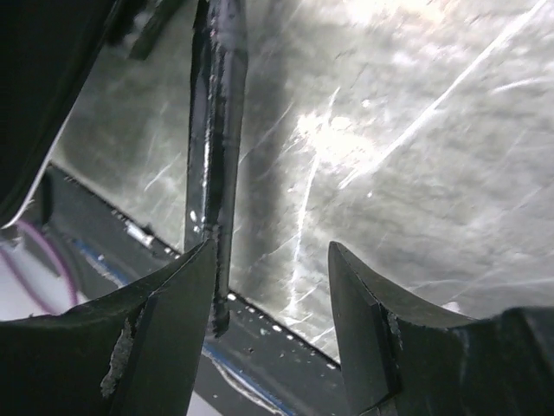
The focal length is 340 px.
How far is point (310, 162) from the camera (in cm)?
18.1
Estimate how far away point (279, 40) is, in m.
0.171
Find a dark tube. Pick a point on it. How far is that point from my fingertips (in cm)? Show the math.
Where the fingertips would meet: at (271, 248), depth ~ 14.9 cm
Dark tube: at (220, 56), depth ~ 14.7 cm
Forward = object depth - fingertip depth = 14.7 - 14.9 = -0.2 cm
Right of the fingertips ~ -2.2 cm
Down from the fingertips ~ -8.3 cm
Distance = sqrt(forward**2 + right**2 + down**2) = sqrt((-0.2)**2 + (-2.2)**2 + (-8.3)**2) = 8.6 cm
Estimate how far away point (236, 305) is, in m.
0.237
